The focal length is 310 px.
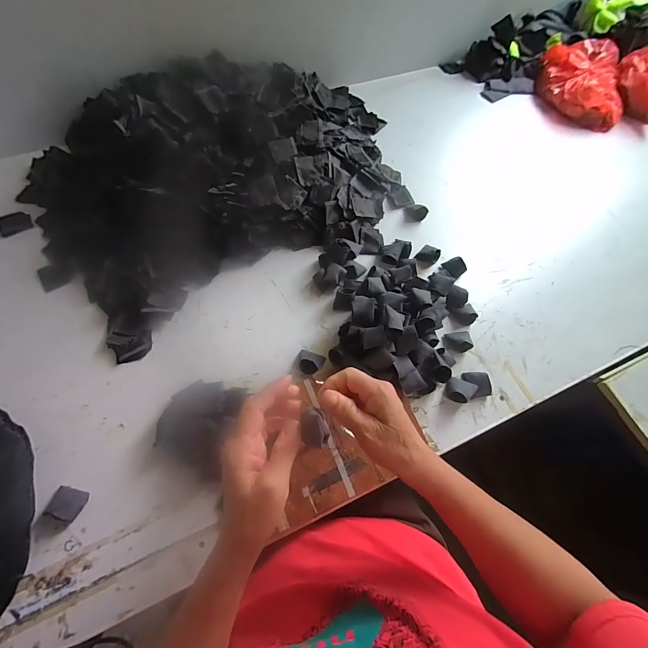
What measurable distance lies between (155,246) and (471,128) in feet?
2.56

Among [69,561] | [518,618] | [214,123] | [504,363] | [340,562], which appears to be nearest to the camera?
[518,618]

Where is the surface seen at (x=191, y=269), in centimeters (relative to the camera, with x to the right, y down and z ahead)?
(-22.9, -9.4, 54.0)

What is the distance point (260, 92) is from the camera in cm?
62.7

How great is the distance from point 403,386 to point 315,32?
2.749 ft

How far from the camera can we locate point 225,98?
0.60 m

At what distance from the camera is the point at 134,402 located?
1.565 feet

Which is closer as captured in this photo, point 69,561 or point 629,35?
point 69,561

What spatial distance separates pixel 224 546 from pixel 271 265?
1.465 feet

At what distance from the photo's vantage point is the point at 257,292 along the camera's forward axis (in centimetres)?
56.4

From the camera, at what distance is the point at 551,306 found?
57.8 cm

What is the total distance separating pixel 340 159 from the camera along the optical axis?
0.62 meters

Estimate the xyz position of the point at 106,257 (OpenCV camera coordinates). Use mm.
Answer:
(-377, -116, 541)

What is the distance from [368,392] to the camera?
28.2cm

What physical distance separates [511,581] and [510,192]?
2.266ft

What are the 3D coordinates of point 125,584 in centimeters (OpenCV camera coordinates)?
(-25.0, 32.9, 39.4)

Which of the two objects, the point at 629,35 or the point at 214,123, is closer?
the point at 214,123

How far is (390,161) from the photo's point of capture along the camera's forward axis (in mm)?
717

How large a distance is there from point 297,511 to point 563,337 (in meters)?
0.53

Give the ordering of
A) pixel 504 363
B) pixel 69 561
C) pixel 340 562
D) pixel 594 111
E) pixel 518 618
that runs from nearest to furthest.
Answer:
pixel 518 618, pixel 340 562, pixel 69 561, pixel 504 363, pixel 594 111

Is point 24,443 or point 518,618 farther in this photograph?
point 24,443

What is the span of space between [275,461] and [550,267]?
642 mm

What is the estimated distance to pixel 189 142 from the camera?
21.16 inches
